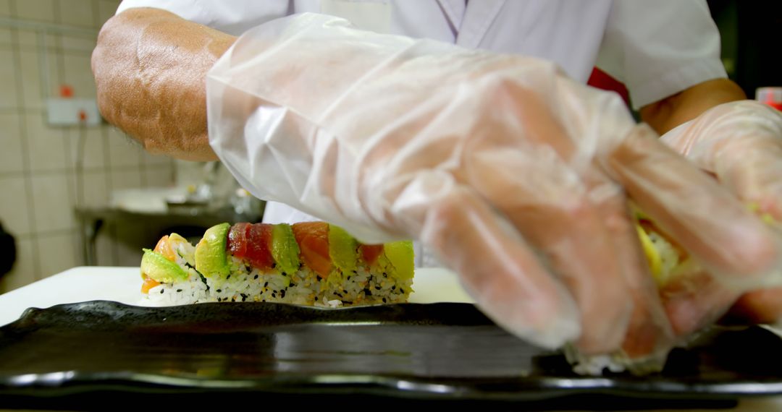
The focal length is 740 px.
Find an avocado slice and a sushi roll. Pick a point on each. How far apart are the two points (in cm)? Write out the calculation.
Avocado slice: at (213, 252), depth ≈ 48.8 cm
Sushi roll: at (276, 266), depth ≈ 49.4 cm
Offset across the image ≈ 4.3 cm
Depth offset = 49.4 - 48.8 = 0.6 cm
Total distance = √(offset across the image² + depth offset²) = √(4.3² + 0.6²) = 4.3 cm
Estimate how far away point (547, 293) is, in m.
0.297
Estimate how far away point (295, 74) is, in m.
0.351
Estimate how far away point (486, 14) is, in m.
0.534
